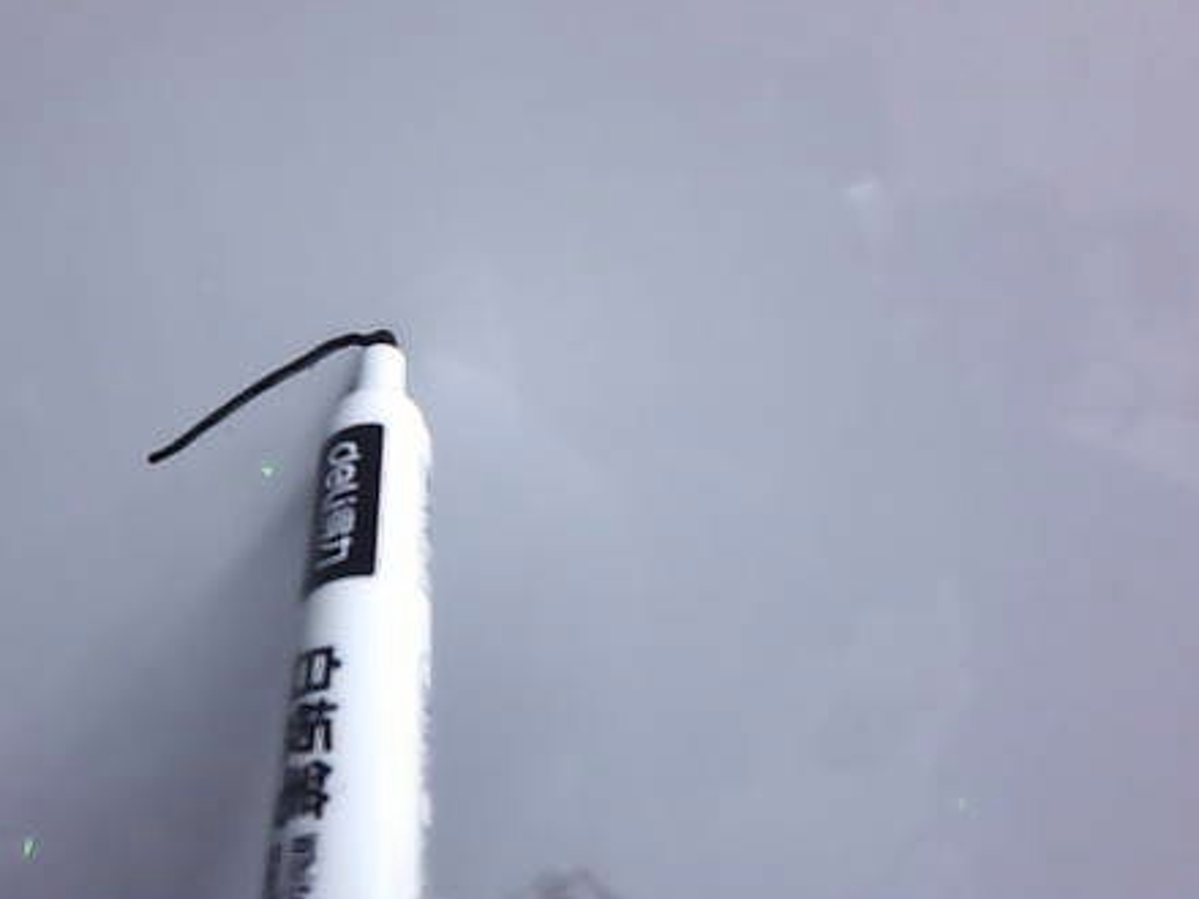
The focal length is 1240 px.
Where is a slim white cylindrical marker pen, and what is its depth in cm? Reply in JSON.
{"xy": [341, 892], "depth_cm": 10.5}
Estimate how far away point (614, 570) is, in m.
0.188
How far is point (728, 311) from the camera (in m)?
0.182
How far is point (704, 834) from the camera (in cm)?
19.0
